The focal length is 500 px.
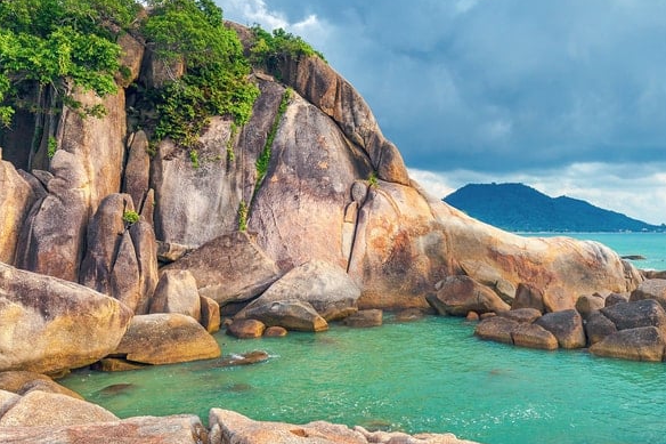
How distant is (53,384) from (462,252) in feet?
58.1

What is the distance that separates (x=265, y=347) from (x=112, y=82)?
1203cm

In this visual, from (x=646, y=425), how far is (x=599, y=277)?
15472 millimetres

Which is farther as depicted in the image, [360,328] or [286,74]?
[286,74]

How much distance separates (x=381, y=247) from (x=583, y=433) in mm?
14522

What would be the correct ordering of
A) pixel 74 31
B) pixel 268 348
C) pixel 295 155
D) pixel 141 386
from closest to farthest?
pixel 141 386 → pixel 268 348 → pixel 74 31 → pixel 295 155

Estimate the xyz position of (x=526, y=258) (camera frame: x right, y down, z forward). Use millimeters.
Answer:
(9781, 1851, 23966)

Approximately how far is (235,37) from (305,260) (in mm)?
11446

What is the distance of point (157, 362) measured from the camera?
15.3 metres

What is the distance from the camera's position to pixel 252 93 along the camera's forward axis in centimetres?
2523

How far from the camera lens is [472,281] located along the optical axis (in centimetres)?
2196

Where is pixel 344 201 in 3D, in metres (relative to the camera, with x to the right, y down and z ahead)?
(0.75, -0.99, 24.65)

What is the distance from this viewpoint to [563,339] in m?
16.6

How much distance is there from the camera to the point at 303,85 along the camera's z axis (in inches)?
1051

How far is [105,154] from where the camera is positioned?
21.6m

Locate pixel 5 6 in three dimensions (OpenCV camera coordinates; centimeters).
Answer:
(-1197, -803, 2069)

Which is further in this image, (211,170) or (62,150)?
(211,170)

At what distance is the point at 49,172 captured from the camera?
19.7 m

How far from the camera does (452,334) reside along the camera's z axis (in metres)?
18.8

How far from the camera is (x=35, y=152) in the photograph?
2184 cm

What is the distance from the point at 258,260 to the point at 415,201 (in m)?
8.38

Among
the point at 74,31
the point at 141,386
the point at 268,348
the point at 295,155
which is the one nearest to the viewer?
the point at 141,386

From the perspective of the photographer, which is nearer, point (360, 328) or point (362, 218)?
point (360, 328)
